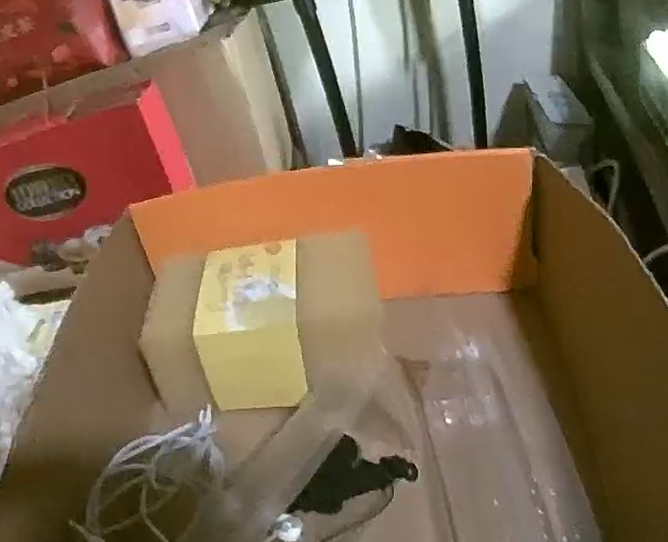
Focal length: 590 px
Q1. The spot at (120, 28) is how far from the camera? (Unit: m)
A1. 0.684 m

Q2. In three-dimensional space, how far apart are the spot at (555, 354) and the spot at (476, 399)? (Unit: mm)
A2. 57 mm

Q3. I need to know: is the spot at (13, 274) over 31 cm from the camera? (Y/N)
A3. Y

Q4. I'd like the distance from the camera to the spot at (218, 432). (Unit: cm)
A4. 30.1 cm

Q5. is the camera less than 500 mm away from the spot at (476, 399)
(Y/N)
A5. Y

